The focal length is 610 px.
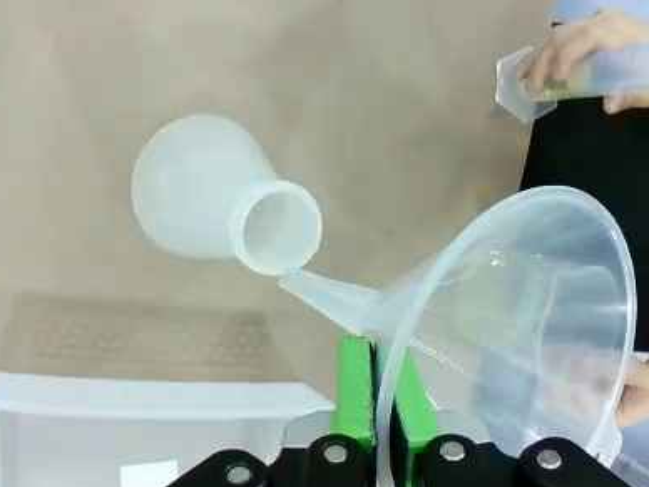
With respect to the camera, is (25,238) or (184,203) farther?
(25,238)

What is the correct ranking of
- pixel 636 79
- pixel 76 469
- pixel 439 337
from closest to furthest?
pixel 439 337
pixel 636 79
pixel 76 469

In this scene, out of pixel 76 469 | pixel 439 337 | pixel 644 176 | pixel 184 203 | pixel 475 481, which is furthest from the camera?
pixel 644 176

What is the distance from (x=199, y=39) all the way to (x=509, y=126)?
1.005 feet

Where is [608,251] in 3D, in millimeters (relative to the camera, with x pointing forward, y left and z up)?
(164, -82, -3)

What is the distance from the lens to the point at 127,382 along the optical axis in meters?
0.45

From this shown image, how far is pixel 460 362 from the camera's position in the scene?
194 mm

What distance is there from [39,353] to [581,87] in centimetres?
46.9

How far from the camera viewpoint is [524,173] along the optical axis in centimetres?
59.3

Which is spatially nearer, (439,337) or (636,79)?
(439,337)

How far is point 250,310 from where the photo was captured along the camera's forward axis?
485 mm

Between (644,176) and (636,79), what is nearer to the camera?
(636,79)

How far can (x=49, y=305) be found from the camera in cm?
41.4

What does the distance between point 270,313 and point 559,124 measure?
0.34 m

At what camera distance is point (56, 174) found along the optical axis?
0.40 m

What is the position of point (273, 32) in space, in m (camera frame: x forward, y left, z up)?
(0.443, 0.040, 0.160)

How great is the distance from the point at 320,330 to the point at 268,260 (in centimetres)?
22.5

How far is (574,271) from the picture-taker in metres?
0.17

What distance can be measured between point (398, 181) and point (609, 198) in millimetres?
200

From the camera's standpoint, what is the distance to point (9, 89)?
1.212 feet

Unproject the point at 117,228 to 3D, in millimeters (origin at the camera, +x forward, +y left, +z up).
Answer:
(426, 151, 10)

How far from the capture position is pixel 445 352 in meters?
0.19

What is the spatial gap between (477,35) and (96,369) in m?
0.43
